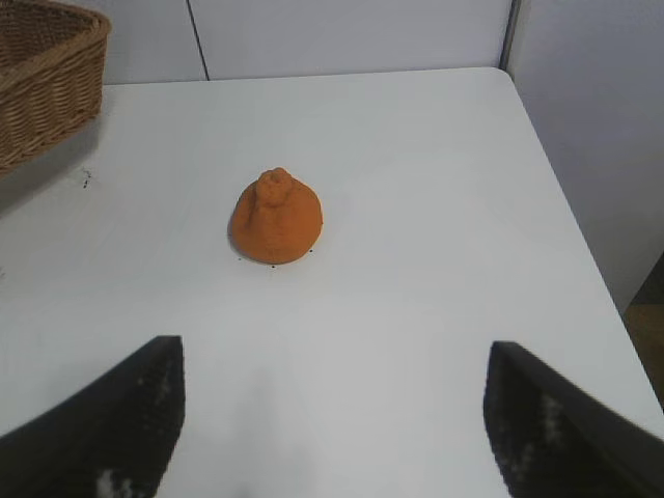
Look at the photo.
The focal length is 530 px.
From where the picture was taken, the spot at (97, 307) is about 45 centimeters away.
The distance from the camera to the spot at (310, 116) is 64 centimeters.
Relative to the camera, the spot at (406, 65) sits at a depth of 70 centimeters.
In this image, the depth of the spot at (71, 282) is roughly 47 centimeters.
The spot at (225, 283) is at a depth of 46 centimeters.
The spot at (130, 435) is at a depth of 9 centimeters.
